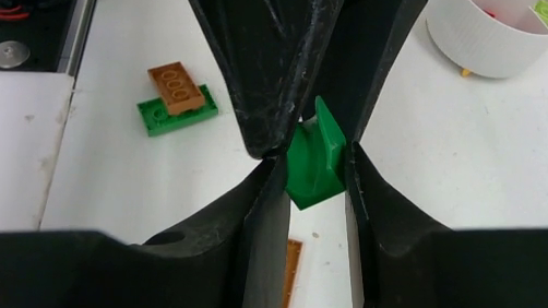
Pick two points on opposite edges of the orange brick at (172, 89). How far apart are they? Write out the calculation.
Actual span ≈ 3.0 cm
Edge pixels: (161, 95), (191, 80)
Span in pixels = √((191 − 161)² + (95 − 80)²) = 34 px
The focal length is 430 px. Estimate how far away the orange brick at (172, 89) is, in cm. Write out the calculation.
Depth = focal length × actual span / span in pixels = 430 × 3.0 / 34 = 37.9 cm
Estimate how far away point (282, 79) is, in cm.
12.9
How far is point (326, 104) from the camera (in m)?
0.16
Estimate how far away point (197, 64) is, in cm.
43.2
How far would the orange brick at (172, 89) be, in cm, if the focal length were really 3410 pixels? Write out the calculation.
Depth = focal length × actual span / span in pixels = 3410 × 3.0 / 34 = 300.9 cm
